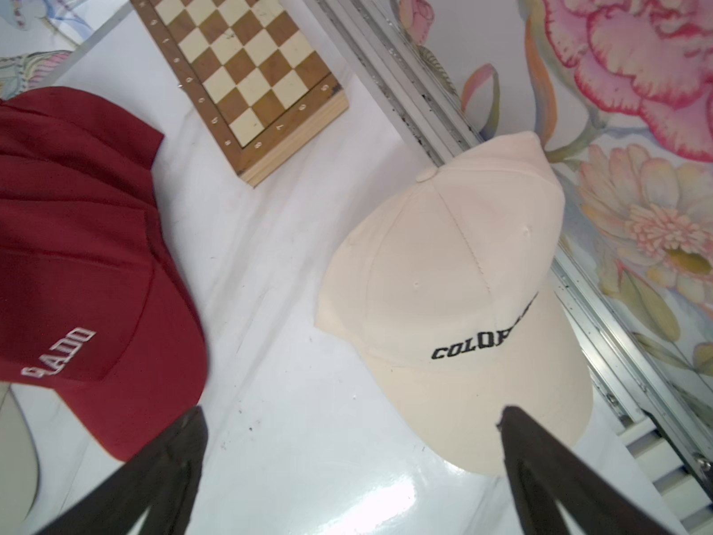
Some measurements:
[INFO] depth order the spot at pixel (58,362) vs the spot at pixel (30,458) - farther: The spot at pixel (30,458).
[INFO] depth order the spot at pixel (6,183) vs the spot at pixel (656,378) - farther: The spot at pixel (656,378).
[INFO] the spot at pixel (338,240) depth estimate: 283 millimetres.
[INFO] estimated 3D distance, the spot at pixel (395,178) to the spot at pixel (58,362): 307 millimetres.
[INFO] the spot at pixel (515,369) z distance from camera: 253 millimetres.
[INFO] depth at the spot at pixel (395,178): 277 millimetres.
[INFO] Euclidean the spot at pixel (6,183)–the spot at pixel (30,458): 283 millimetres.
